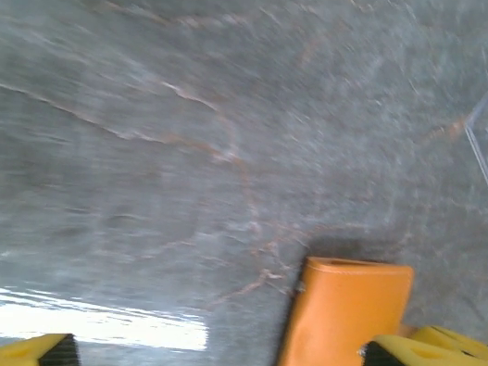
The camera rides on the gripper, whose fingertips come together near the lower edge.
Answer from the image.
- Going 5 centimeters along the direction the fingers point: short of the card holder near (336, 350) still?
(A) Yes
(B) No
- A
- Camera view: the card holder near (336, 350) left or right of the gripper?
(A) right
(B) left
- A
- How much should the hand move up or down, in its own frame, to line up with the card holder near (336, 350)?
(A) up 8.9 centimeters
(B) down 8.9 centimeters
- B
